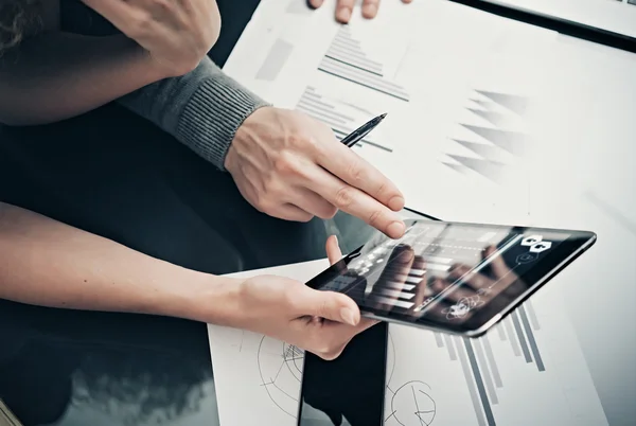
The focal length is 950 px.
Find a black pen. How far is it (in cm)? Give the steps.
Pixel: (361, 131)
Edges: (345, 144), (386, 113)
Span in pixels = √((386 − 345)² + (144 − 113)²) = 51 px
True span ≈ 4.7 cm
Distance from the camera = focal length × true span ÷ span in pixels = 950 × 4.7 ÷ 51 = 87.5 cm
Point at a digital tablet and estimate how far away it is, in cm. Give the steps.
Pixel: (452, 272)
Edges: (312, 287), (592, 245)
Span in pixels = √((592 − 312)² + (287 − 245)²) = 283 px
True span ≈ 21.9 cm
Distance from the camera = focal length × true span ÷ span in pixels = 950 × 21.9 ÷ 283 = 73.5 cm
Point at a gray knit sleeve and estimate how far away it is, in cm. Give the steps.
Pixel: (197, 109)
Edges: (121, 98), (268, 104)
Span in pixels = √((268 − 121)² + (104 − 98)²) = 147 px
True span ≈ 13.7 cm
Distance from the camera = focal length × true span ÷ span in pixels = 950 × 13.7 ÷ 147 = 88.5 cm
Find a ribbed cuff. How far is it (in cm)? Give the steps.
Pixel: (215, 117)
Edges: (195, 151), (236, 83)
Span in pixels = √((236 − 195)² + (151 − 83)²) = 79 px
True span ≈ 7.4 cm
Distance from the camera = focal length × true span ÷ span in pixels = 950 × 7.4 ÷ 79 = 89.0 cm
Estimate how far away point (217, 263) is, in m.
0.842
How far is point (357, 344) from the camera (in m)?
0.804
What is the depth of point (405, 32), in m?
0.962
